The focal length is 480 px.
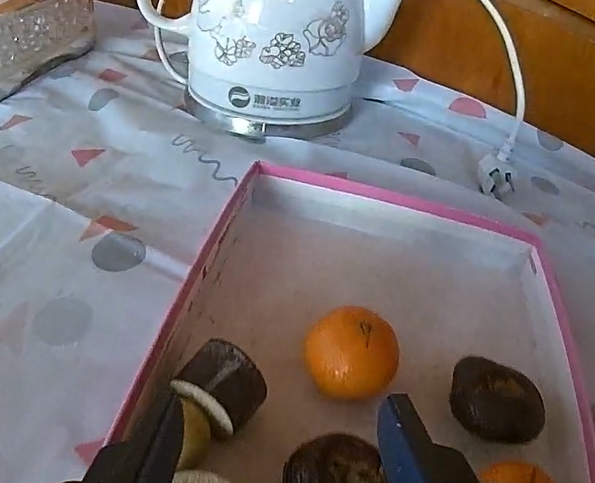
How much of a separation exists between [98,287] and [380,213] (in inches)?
6.66

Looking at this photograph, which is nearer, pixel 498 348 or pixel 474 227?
pixel 498 348

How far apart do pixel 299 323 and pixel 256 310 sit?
0.022 m

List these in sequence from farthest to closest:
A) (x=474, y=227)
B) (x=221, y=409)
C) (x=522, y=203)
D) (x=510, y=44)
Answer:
(x=522, y=203), (x=510, y=44), (x=474, y=227), (x=221, y=409)

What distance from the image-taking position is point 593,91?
0.410m

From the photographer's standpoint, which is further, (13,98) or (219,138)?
(13,98)

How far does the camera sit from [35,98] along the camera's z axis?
1.277 feet

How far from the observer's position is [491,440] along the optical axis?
0.626 feet

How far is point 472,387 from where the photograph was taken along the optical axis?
185mm

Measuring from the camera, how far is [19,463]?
14.9 centimetres

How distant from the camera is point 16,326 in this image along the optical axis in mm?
201

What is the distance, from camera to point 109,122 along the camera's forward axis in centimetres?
36.1

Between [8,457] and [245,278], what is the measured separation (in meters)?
0.146

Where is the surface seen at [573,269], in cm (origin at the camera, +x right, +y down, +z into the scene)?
(19.9, 1.7, 30.2)

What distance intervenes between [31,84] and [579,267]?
0.520m

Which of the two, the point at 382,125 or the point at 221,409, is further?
the point at 382,125

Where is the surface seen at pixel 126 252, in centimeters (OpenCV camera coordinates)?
(-9.4, 0.5, 25.1)

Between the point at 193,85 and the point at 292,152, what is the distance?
0.115 meters

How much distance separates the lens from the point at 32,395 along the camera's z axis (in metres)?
0.175

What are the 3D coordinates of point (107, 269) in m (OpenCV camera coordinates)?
(-0.101, 0.014, 0.240)

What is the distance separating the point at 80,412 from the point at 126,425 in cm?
4.1

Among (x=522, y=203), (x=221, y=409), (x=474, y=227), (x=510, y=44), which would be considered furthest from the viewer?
(x=522, y=203)

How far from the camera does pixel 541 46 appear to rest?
41.1cm
